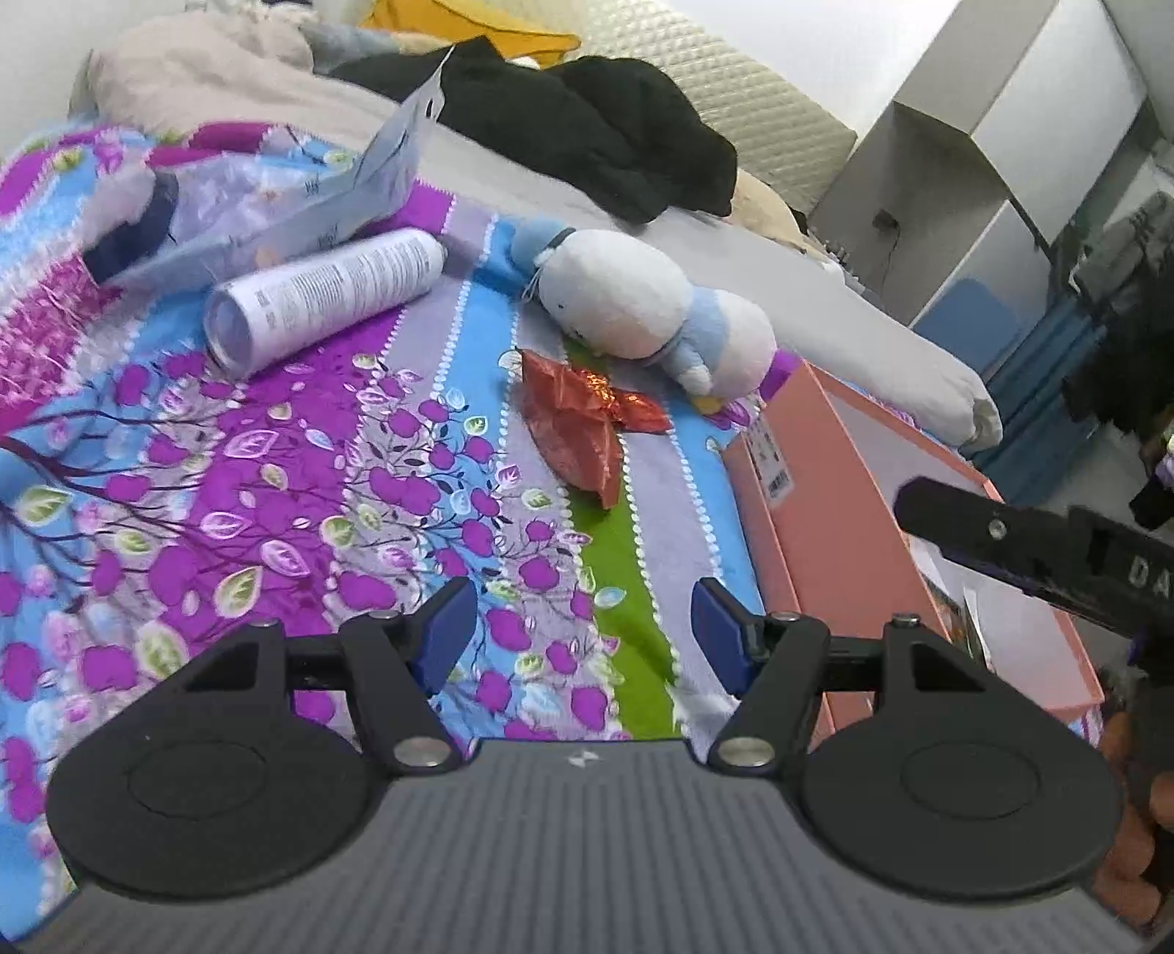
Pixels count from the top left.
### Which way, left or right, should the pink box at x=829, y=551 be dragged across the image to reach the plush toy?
left

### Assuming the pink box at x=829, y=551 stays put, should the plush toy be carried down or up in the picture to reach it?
down

